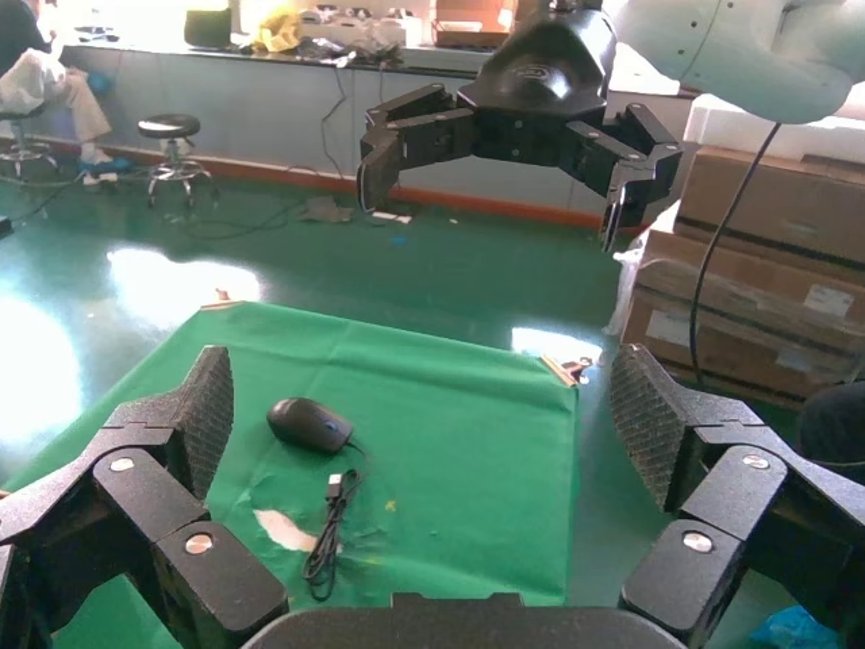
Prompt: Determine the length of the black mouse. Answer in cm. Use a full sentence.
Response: At its longest, the black mouse measures roughly 9.7 cm.

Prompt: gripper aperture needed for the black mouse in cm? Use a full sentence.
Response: The width of the black mouse is 5.2 cm.

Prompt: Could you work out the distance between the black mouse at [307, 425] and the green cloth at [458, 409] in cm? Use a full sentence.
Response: The black mouse at [307, 425] and the green cloth at [458, 409] sit about 19.3 cm from each other.

